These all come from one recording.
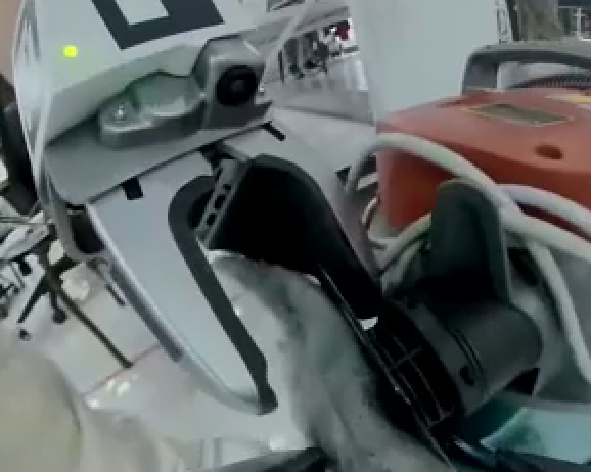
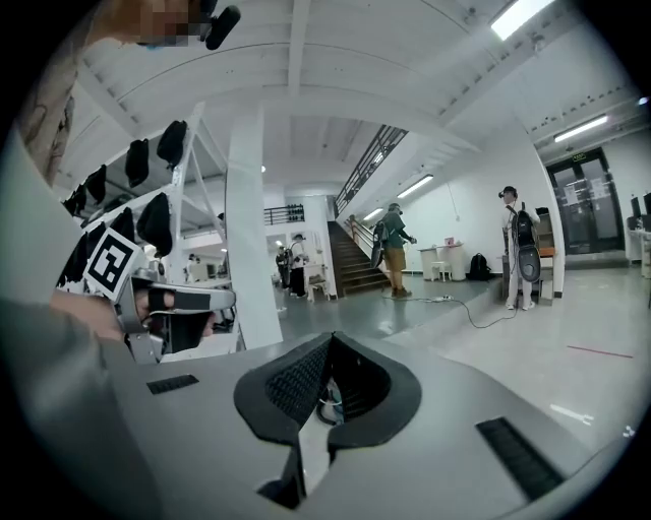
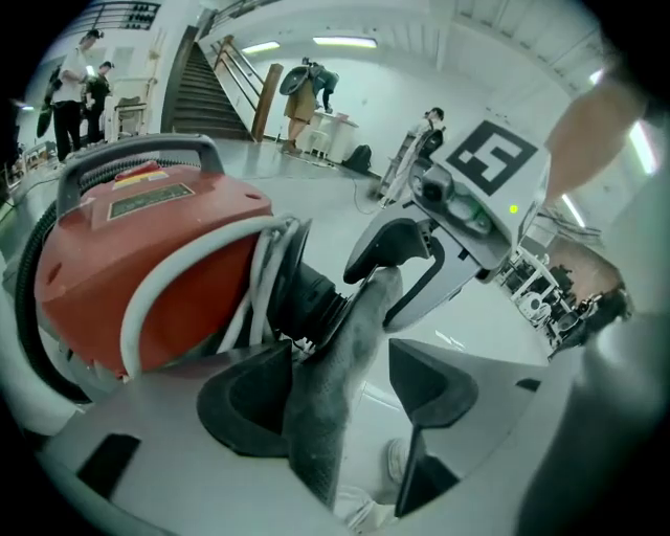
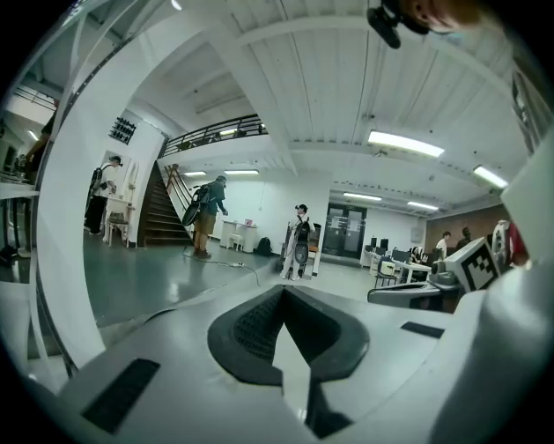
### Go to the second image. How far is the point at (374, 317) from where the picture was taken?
~175.1 centimeters

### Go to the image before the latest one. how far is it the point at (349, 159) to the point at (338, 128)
~57.0 centimeters

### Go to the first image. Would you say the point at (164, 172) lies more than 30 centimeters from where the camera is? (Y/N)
N

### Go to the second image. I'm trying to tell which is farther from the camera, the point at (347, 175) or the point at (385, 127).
The point at (347, 175)

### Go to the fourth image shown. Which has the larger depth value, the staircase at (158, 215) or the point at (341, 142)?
The staircase at (158, 215)

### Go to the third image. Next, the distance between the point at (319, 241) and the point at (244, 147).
~131.0 centimeters

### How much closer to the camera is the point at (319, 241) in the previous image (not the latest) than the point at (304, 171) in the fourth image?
278.2 centimeters

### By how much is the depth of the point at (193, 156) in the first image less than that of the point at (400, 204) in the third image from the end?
432.0 centimeters

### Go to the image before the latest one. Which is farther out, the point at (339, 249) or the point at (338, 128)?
The point at (338, 128)

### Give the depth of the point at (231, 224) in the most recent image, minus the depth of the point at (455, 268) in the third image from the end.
95.7 centimeters

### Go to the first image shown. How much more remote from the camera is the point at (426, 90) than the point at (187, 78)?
~48.3 centimeters

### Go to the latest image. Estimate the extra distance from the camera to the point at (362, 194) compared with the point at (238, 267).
~141.2 centimeters

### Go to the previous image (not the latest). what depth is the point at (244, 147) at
~117.4 centimeters

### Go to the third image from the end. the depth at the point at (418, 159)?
~234.1 centimeters

